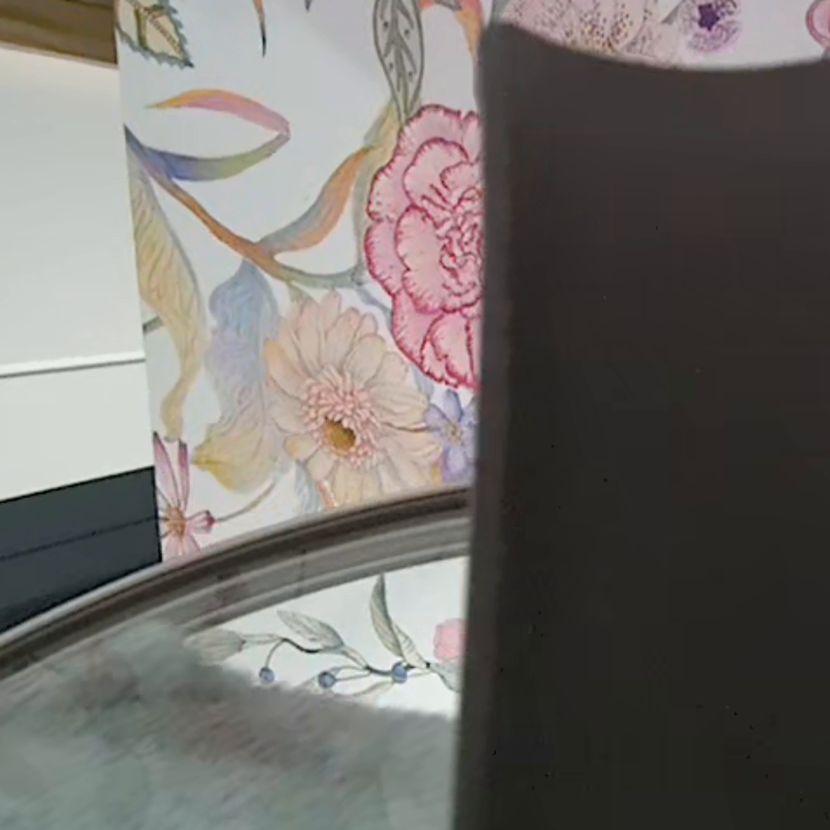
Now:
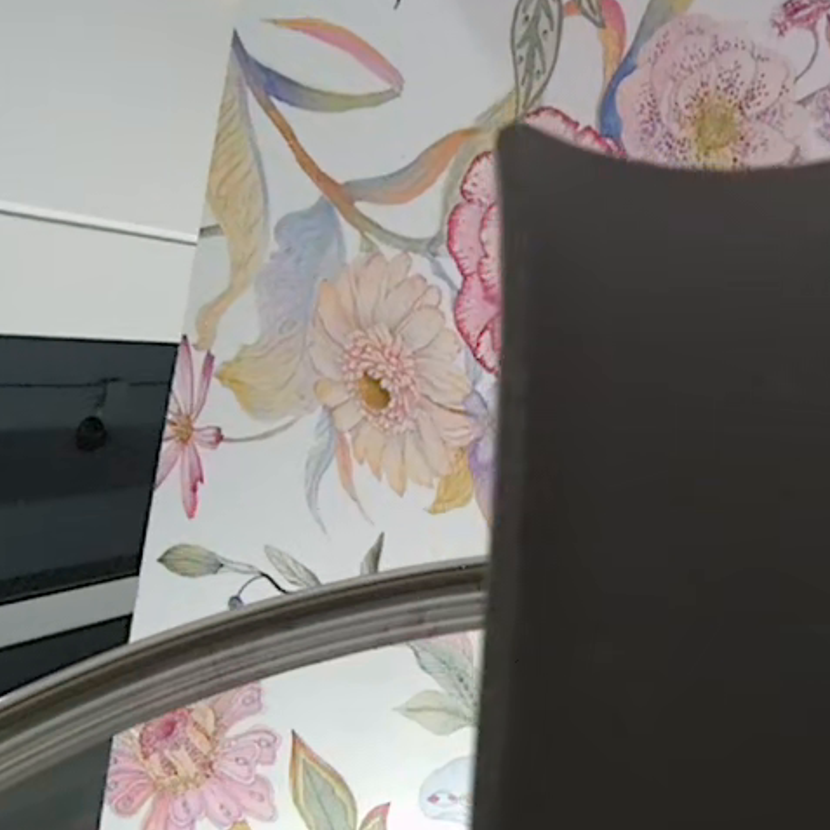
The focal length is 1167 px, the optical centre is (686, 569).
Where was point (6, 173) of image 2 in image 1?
[15, 335]
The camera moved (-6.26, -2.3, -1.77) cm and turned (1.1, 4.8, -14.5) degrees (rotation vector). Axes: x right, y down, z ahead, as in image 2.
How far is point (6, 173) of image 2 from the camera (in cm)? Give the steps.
Same point in image 1: (15, 335)
Lens distortion: small, but non-square pixels can throw off triangulation
Estimated depth: about 195.5 cm
